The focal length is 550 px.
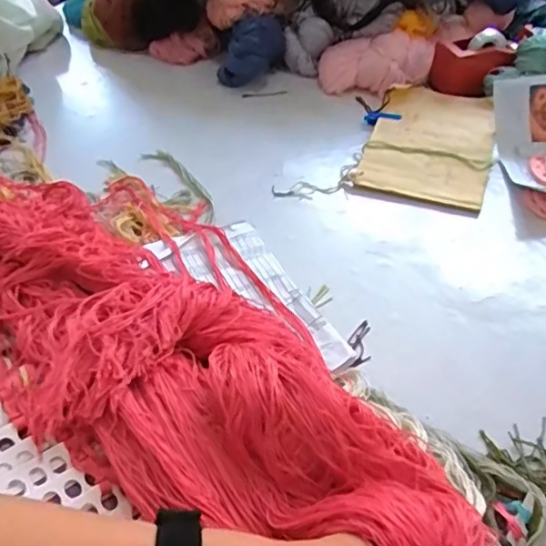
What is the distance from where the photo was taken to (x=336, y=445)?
1.102 feet

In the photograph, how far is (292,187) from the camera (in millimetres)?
649

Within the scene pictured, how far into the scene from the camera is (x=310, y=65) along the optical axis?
813mm

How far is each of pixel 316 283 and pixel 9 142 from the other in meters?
0.47

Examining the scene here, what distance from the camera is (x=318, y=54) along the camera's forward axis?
808 millimetres

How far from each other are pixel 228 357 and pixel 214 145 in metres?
0.44

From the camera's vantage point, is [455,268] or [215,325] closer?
[215,325]

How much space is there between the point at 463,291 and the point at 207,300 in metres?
0.26

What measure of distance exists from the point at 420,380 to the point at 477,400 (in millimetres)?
47

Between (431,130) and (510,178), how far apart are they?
11.7cm

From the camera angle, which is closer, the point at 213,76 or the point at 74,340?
the point at 74,340

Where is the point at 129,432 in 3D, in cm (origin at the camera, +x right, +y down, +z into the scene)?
(-9.2, 10.2, 35.4)

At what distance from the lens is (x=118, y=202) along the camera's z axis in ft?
2.06

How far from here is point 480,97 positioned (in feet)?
2.39

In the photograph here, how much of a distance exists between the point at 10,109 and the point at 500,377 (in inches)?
27.12

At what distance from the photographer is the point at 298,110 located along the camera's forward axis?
75.9cm

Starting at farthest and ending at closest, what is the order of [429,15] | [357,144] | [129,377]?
[429,15] > [357,144] > [129,377]

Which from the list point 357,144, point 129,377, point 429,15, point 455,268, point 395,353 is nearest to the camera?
point 129,377

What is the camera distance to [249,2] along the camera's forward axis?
2.619 feet

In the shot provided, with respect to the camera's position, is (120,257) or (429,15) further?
(429,15)

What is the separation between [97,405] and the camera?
0.36m

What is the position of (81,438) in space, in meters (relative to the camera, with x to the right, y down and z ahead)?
(-0.128, 0.111, 0.371)

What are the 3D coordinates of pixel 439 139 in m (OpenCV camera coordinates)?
(0.207, -0.165, 0.686)
